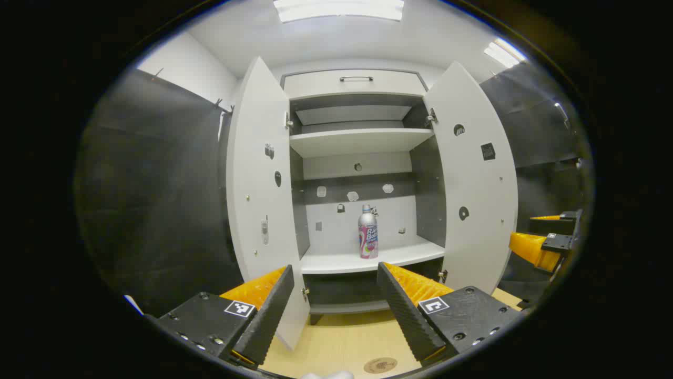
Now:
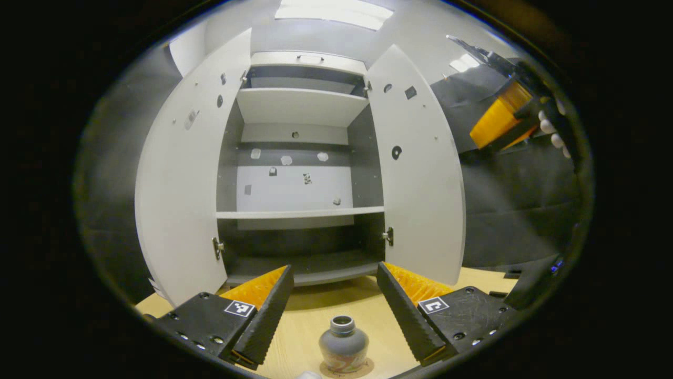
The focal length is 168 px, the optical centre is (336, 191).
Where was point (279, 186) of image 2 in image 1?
[348, 221]
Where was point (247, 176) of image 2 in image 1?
[317, 213]
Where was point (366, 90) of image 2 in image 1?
[430, 120]
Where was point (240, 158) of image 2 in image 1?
[307, 197]
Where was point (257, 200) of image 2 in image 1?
[329, 235]
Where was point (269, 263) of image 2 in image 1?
[342, 291]
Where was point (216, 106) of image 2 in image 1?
[274, 186]
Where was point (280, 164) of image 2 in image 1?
[347, 200]
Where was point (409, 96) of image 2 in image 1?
[482, 154]
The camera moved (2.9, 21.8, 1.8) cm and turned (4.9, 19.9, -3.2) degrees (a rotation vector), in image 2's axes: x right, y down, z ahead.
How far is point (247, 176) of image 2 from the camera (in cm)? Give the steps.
In image 1: (317, 213)
Lens distortion: too large to triangulate
Depth by eye: about 58.9 cm
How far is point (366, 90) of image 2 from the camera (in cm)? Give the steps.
In image 1: (430, 120)
Lens distortion: too large to triangulate
Depth by eye: about 50.2 cm
